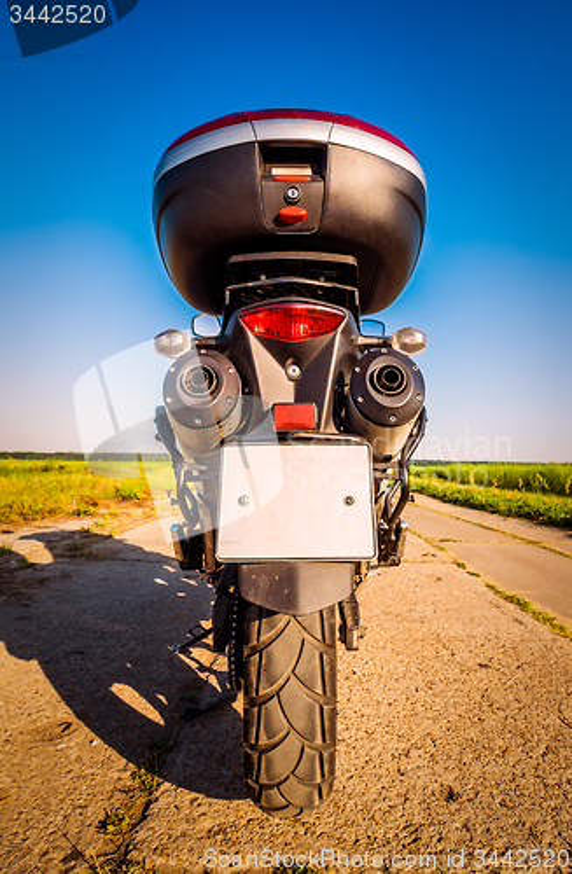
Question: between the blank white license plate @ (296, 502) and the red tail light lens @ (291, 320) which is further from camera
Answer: the red tail light lens

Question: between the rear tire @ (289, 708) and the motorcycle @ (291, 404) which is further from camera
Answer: the motorcycle

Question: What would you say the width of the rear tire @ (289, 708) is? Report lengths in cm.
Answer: around 14.3 cm

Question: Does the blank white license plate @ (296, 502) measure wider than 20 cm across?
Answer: yes

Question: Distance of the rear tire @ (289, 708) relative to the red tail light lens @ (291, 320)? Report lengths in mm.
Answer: around 688 mm

